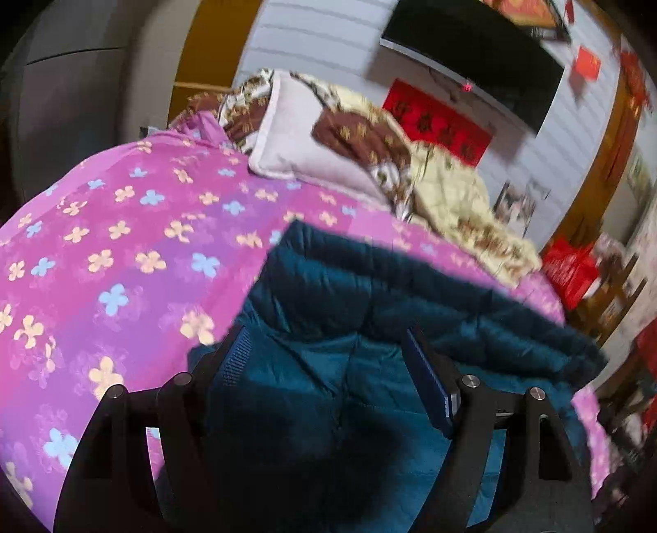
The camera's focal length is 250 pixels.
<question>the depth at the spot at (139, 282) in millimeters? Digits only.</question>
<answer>230</answer>
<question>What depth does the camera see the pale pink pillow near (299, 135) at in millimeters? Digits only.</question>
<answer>549</answer>
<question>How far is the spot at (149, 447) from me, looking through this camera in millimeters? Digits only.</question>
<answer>121</answer>
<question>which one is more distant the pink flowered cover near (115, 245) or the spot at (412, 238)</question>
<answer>spot at (412, 238)</answer>
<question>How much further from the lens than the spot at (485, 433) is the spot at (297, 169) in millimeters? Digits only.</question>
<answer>513</answer>
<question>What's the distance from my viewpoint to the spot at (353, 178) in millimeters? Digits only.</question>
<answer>606</answer>
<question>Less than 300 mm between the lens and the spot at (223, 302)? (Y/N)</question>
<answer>Y.</answer>
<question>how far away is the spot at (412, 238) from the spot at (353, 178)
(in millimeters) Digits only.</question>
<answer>208</answer>
